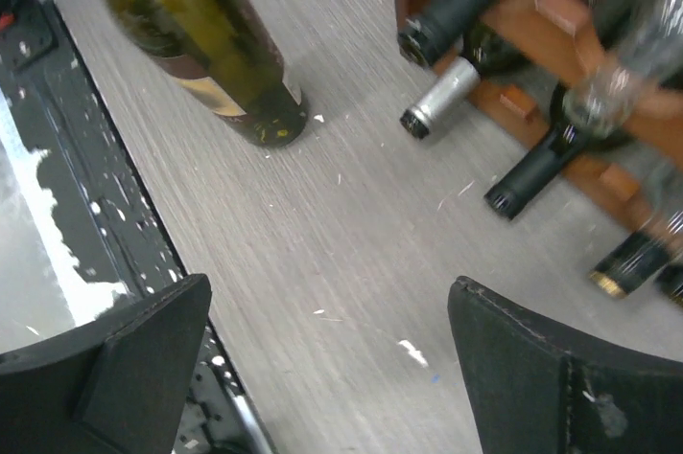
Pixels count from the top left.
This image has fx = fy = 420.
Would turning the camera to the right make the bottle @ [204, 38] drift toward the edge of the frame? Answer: Yes.
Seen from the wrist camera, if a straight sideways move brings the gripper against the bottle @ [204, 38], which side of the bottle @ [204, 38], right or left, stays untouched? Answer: Left.
